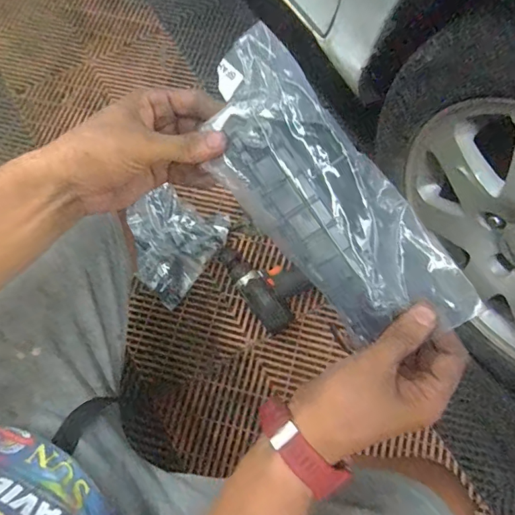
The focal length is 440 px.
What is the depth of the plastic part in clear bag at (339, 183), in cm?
33.2
